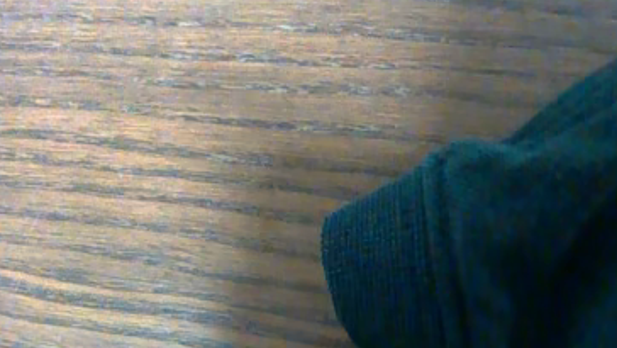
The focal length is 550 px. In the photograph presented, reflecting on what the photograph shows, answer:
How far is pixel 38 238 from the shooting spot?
0.111 meters

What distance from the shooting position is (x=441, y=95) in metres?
0.098

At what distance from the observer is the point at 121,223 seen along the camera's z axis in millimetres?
108

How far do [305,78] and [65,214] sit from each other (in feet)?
0.177

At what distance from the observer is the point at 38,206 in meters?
0.112

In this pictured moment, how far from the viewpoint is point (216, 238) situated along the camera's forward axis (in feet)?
0.340

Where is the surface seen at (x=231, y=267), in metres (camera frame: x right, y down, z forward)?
(-0.014, 0.017, 0.102)

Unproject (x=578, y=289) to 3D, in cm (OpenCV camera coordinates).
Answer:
(4.6, 2.0, 9.0)

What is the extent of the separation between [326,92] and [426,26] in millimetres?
21

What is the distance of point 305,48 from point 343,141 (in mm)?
19

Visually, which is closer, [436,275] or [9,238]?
[436,275]

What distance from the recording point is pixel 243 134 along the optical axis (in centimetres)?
10.5

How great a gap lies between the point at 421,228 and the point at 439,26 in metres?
0.036

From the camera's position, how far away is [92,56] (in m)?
0.113

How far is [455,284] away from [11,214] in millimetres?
87

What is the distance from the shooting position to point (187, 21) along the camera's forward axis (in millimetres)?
109

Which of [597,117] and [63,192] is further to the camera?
[63,192]

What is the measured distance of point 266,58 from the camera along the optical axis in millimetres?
105

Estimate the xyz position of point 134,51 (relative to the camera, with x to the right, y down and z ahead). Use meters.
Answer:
(-0.033, -0.023, 0.111)

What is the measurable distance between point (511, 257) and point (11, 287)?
0.096 meters
